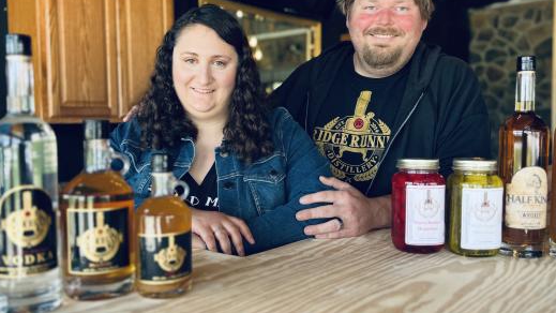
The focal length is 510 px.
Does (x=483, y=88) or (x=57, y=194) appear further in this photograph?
(x=483, y=88)

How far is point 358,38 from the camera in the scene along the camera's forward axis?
1665mm

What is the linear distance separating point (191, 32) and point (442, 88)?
792 mm

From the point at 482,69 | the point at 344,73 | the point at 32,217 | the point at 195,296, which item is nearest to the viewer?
the point at 32,217

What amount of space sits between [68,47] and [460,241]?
233 centimetres

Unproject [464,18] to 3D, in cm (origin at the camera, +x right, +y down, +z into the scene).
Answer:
(237, -176, 650)

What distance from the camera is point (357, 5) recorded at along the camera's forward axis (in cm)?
167

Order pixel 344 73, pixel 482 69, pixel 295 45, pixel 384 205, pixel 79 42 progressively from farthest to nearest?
pixel 482 69, pixel 295 45, pixel 79 42, pixel 344 73, pixel 384 205

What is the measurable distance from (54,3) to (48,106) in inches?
20.7

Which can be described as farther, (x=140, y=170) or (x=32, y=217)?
(x=140, y=170)

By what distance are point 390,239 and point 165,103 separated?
0.69 m

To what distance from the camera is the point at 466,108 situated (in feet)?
5.06

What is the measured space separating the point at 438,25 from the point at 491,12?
3.51ft

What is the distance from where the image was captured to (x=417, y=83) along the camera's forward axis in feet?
5.14

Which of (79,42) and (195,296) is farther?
(79,42)

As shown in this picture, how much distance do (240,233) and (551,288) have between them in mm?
616

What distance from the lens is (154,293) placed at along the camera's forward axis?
2.24 ft

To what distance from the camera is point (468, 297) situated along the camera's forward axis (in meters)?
0.72

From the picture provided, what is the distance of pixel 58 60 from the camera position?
2.59 m

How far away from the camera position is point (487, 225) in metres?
0.89

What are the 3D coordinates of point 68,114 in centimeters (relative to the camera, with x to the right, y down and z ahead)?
(-112, -22, 266)

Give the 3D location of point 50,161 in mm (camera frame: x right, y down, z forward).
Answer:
(-286, 6, 630)

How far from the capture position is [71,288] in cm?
68
